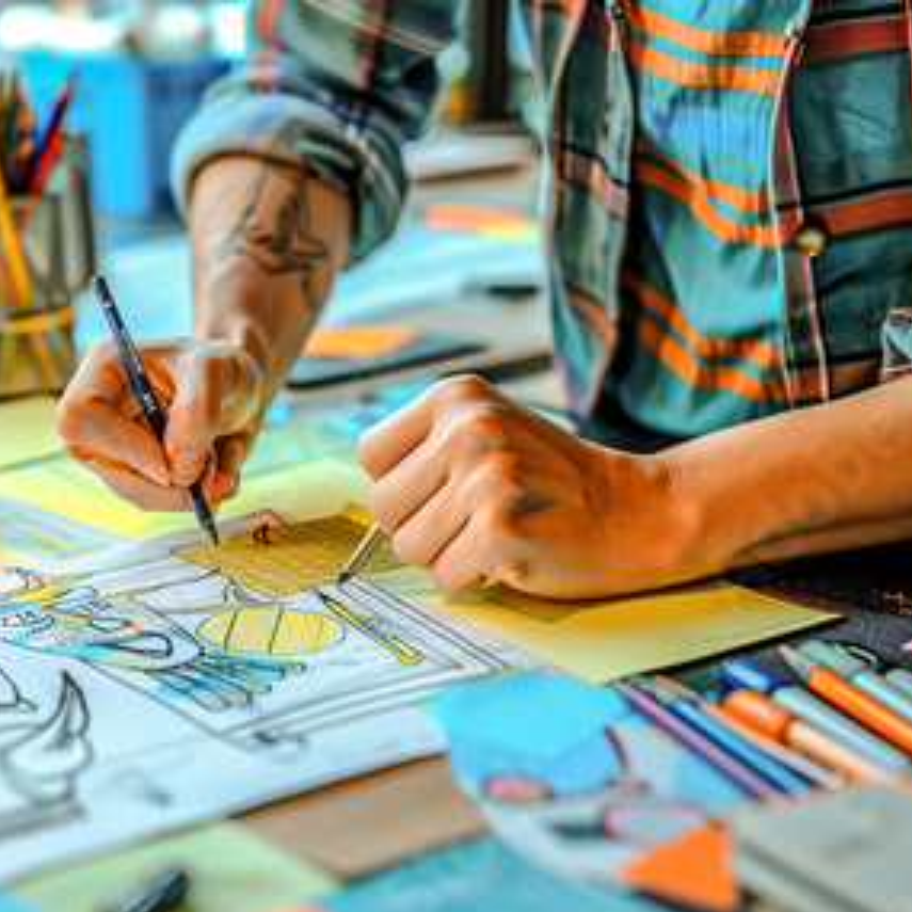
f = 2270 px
distance camera the yellow sticky note at <619, 622>
Options: 57 cm | 116 cm | 81 cm
Answer:
81 cm
If you stretched a string from the black pen at <145, 395> straight to the yellow sticky note at <619, 622>, how long would it be?
Options: 64 cm | 37 cm | 21 cm | 110 cm
Answer:
21 cm
